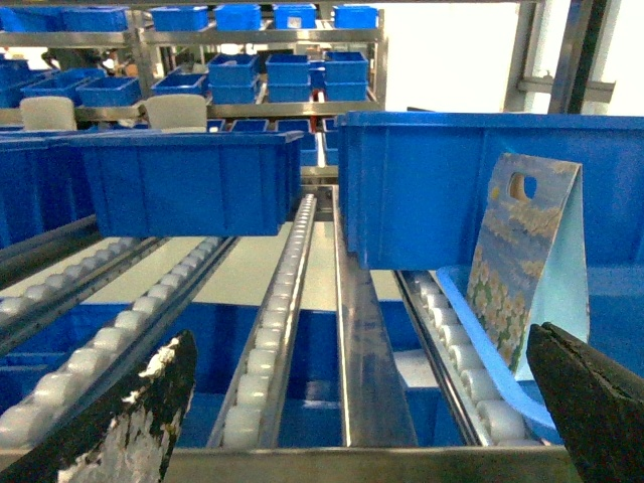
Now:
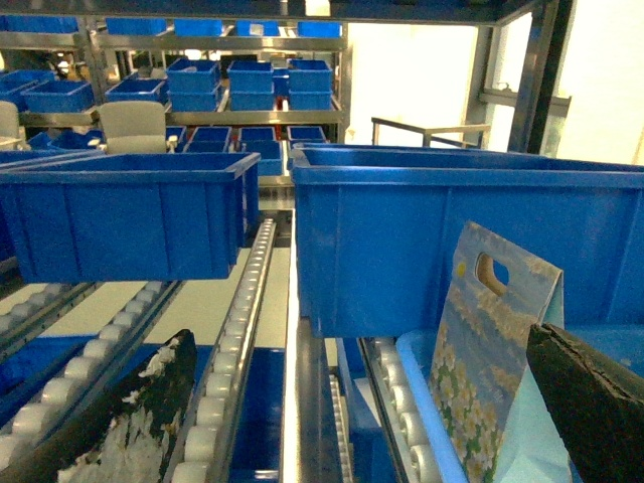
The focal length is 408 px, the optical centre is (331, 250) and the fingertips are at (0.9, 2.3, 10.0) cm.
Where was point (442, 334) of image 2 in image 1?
[477, 256]
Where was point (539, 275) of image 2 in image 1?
[562, 173]
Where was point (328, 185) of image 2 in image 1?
[377, 126]
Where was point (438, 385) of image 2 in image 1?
[473, 301]
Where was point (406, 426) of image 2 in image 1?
[444, 335]
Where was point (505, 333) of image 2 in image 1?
[533, 230]
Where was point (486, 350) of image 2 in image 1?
[516, 252]
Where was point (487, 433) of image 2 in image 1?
[516, 318]
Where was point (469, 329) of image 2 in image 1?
[502, 241]
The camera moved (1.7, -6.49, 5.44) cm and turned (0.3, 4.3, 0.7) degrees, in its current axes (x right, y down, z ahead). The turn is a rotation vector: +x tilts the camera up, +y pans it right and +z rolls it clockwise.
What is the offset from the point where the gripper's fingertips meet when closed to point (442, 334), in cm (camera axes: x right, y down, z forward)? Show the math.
In image 1: (477, 256)
Lens distortion: small
Without the rotation = (477, 256) rotated by (-0.3, -4.3, -0.7) degrees = (443, 256)
Disparity in y = 256 - 334 = -78 px
Pixels from centre = 256 - 250 = 6 px
Depth = (focal length × move down - pixels from centre × move ahead) / disparity = (408 × (-6.49) - 6 × 5.44) / (-78) = (-2647.92 - 32.64) / (-78) = -2680.56 / (-78) = 34.4 cm
Right of the camera = (x - centre x) × depth / focal length = (442 - 331) × 34.4 / 408 = 9.4 cm
Down from the camera = (y - centre y) × depth / focal length = (334 - 250) × 34.4 / 408 = 7.1 cm
Offset = (right, down, depth) - fingertips = (9.4, 7.1, 34.4) - (0.9, 2.3, 10.0) = (8.5, 4.8, 24.4) cm
Between the fingers? no
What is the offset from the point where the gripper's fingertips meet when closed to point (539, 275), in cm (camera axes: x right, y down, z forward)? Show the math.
In image 1: (562, 173)
Lens distortion: small
Without the rotation = (562, 173) rotated by (-0.3, -4.3, -0.7) degrees = (522, 176)
Disparity in y = 176 - 275 = -99 px
Pixels from centre = 176 - 250 = -74 px
Depth = (focal length × move down - pixels from centre × move ahead) / disparity = (408 × (-6.49) - (-74) × 5.44) / (-99) = (-2647.92 - (-402.56)) / (-99) = -2245.36 / (-99) = 22.7 cm
Right of the camera = (x - centre x) × depth / focal length = (539 - 331) × 22.7 / 408 = 11.6 cm
Down from the camera = (y - centre y) × depth / focal length = (275 - 250) × 22.7 / 408 = 1.4 cm
Offset = (right, down, depth) - fingertips = (11.6, 1.4, 22.7) - (0.9, 2.3, 10.0) = (10.7, -0.9, 12.7) cm
Between the fingers? no
